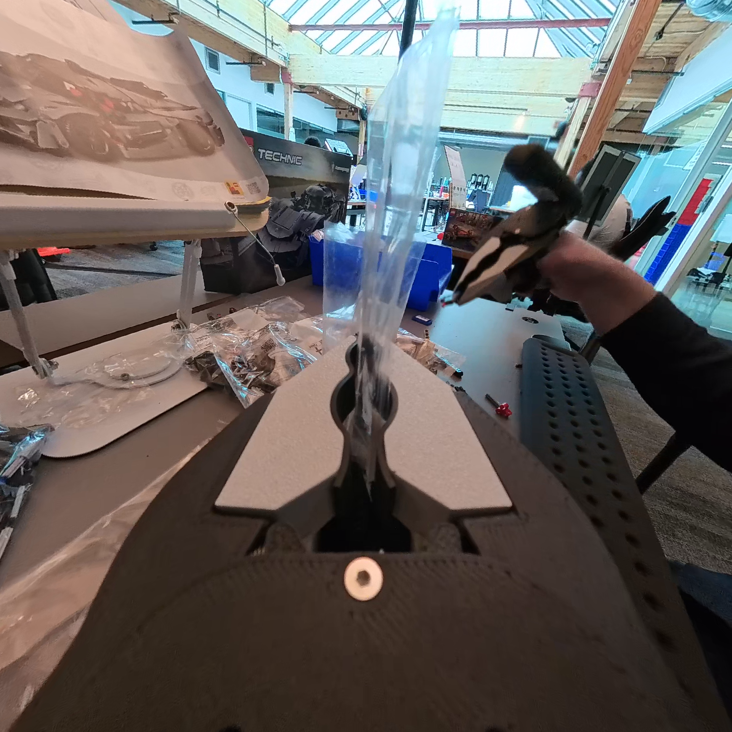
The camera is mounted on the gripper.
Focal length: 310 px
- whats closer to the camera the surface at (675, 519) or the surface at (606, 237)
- the surface at (675, 519)
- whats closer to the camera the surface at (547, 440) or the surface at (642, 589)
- the surface at (642, 589)
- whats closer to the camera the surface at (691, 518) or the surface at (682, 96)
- the surface at (691, 518)
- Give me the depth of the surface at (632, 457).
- 142.3 cm
